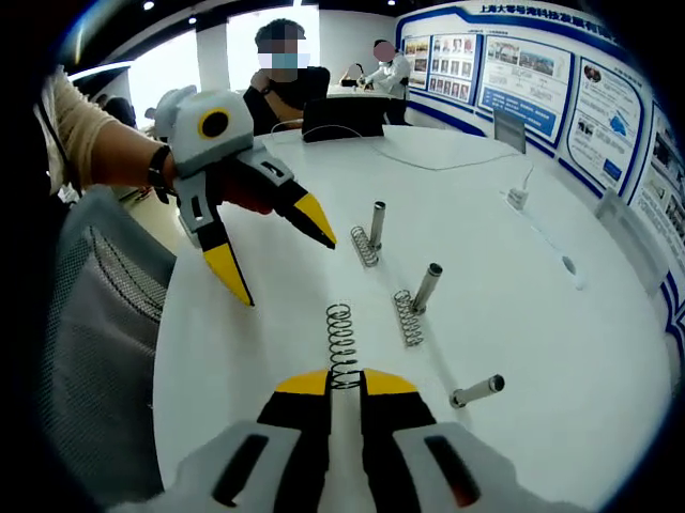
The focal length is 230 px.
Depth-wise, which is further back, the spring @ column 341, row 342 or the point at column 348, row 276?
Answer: The point at column 348, row 276
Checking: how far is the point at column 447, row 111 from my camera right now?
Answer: About 236.0 cm
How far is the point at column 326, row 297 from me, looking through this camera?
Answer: About 20.9 cm
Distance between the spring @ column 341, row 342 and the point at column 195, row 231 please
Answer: About 14.6 cm
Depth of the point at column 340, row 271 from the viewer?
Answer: About 23.0 cm
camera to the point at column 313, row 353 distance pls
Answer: About 17.2 cm
